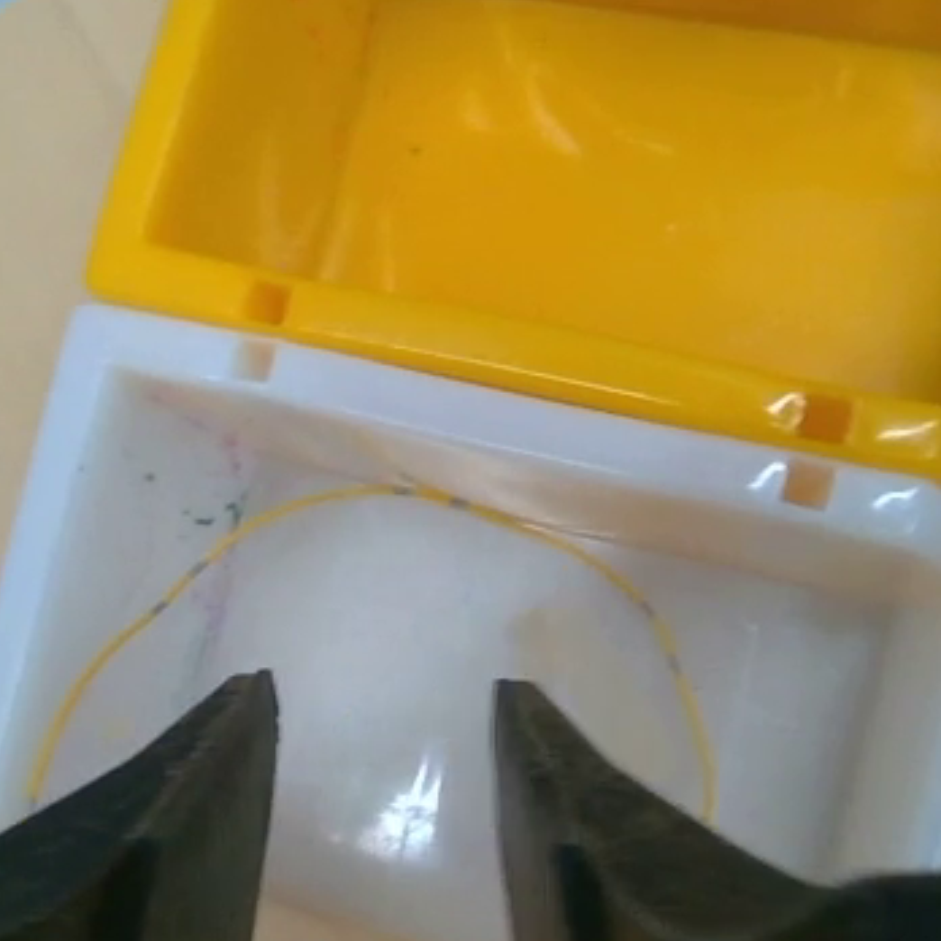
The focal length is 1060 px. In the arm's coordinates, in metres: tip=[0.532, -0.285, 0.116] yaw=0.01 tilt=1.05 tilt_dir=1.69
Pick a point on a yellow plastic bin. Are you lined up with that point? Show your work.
Yellow plastic bin: pixel (774, 179)
Spot straight below the gripper: (478, 712)
Error right in the image ≈ 0.069 m
Error up in the image ≈ 0.116 m
Image right, in the arm's axes = (cos(yaw), sin(yaw)) = (cos(0.01), sin(0.01)) = (1.000, 0.010)
Image up, in the arm's axes = (-sin(yaw), cos(yaw)) = (-0.010, 1.000)
Move = error right × image right + error up × image up = 0.069 × (1.000, 0.010) + 0.116 × (-0.010, 1.000) = (0.068, 0.117) m
Goal = tip + move = (0.532, -0.285) + (0.068, 0.117) = (0.600, -0.168) m
Distance to move = √(0.068² + 0.117²) = 0.135 m
Lined up (within 0.02 m)? 0.135 ≥ 0.02, so no
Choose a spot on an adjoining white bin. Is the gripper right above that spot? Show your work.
Adjoining white bin: pixel (877, 639)
Spot straight below the gripper: (478, 712)
Error right in the image ≈ 0.084 m
Error up in the image ≈ 0.014 m
Image right, in the arm's axes = (cos(yaw), sin(yaw)) = (cos(0.01), sin(0.01)) = (1.000, 0.010)
Image up, in the arm's axes = (-sin(yaw), cos(yaw)) = (-0.010, 1.000)
Move = error right × image right + error up × image up = 0.084 × (1.000, 0.010) + 0.014 × (-0.010, 1.000) = (0.084, 0.015) m
Goal = tip + move = (0.532, -0.285) + (0.084, 0.015) = (0.616, -0.270) m
Distance to move = √(0.084² + 0.015²) = 0.085 m
Lined up (within 0.02 m)? 0.085 ≥ 0.02, so no
